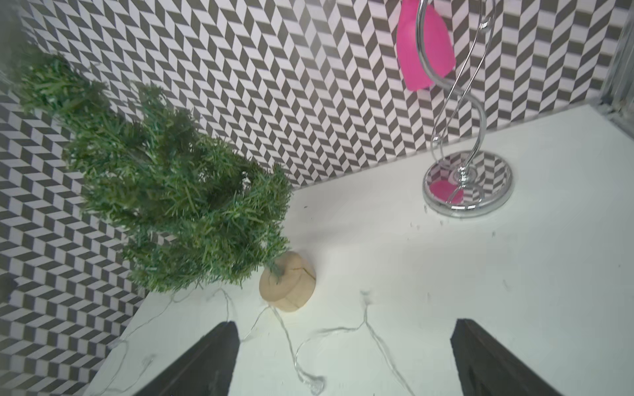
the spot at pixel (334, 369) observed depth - 31.3cm.
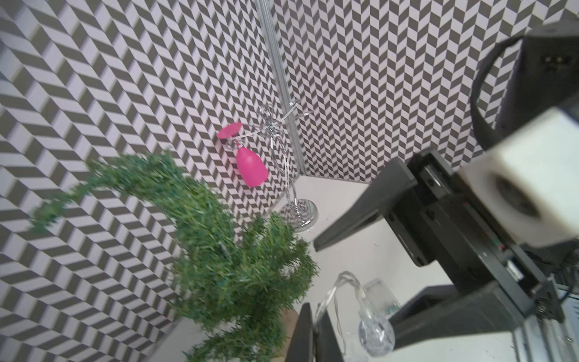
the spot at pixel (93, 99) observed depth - 37.7cm.
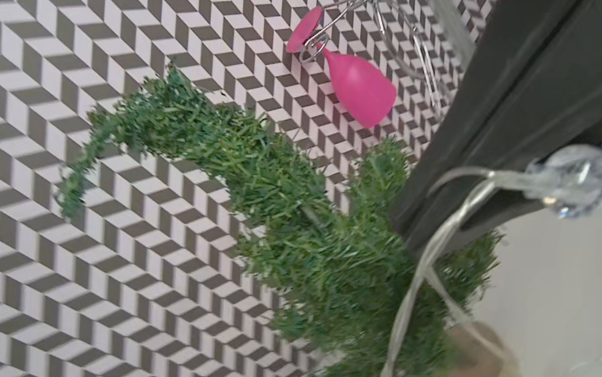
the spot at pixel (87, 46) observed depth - 54.9cm.
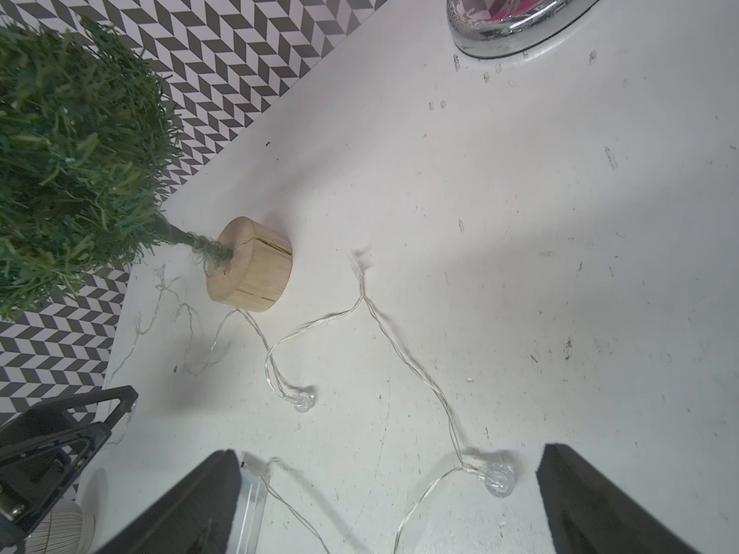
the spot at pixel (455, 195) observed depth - 25.4cm.
